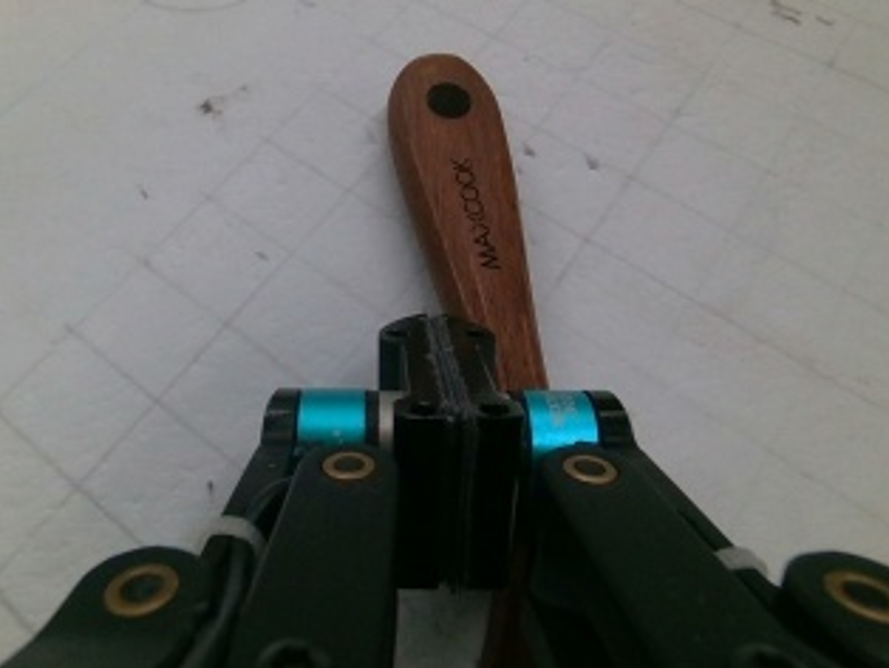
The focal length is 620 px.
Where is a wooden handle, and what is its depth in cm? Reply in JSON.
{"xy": [451, 157], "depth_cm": 10.8}
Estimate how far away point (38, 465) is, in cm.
11.1
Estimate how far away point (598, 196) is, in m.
0.13
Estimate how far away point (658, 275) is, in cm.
12.5
